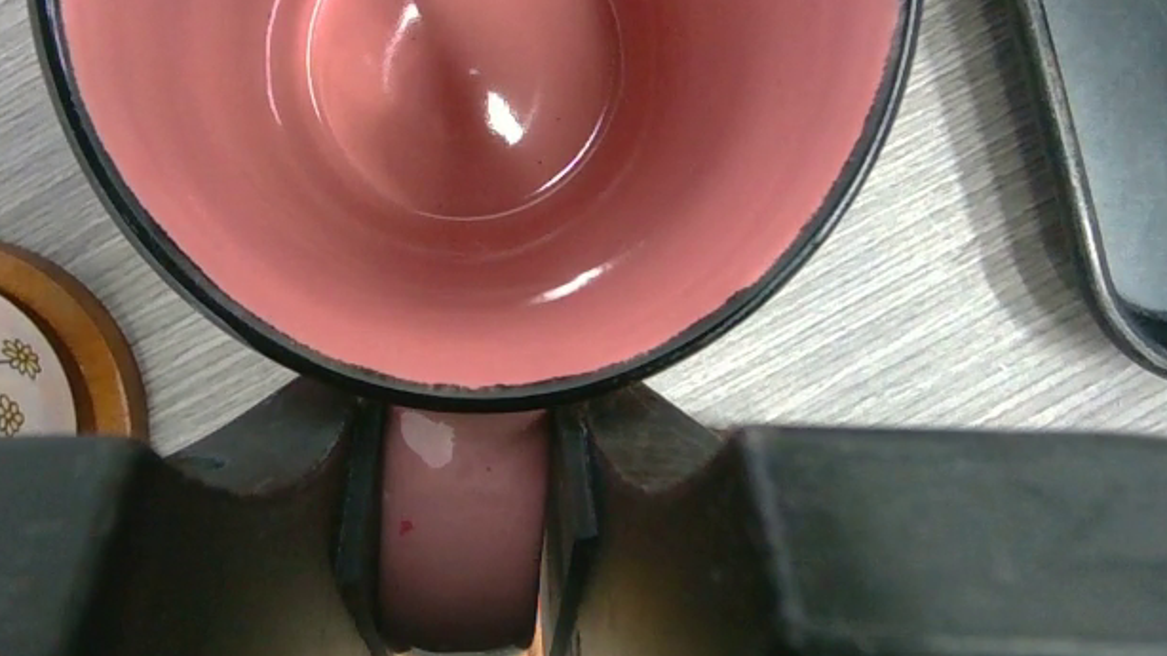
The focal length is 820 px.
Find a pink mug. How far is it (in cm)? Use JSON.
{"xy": [476, 8], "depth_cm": 13.7}
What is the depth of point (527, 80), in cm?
13.8
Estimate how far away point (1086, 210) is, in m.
0.20
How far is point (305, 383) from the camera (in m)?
0.10
